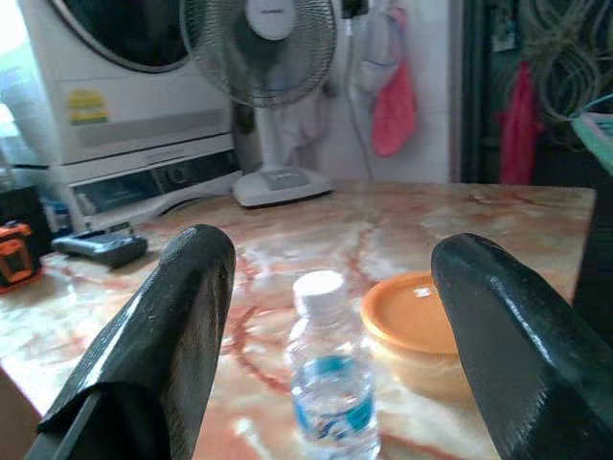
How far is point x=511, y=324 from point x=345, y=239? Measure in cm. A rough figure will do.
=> 58
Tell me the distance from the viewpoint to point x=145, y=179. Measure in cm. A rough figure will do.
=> 108
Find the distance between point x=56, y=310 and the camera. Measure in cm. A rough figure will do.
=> 53
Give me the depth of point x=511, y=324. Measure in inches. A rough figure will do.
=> 3
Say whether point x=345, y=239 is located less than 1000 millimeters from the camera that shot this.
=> yep
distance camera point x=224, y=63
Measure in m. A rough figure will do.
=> 0.85
